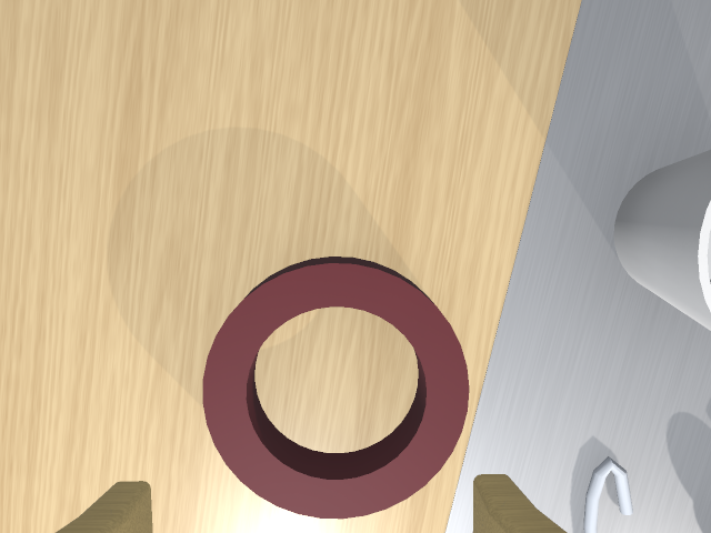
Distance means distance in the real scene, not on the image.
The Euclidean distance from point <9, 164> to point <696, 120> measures 12 inches.
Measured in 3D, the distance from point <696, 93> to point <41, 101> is 11 inches.
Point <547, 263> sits 10 inches from the camera.
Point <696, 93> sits 9 inches from the camera.
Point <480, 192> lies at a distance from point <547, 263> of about 2 inches.
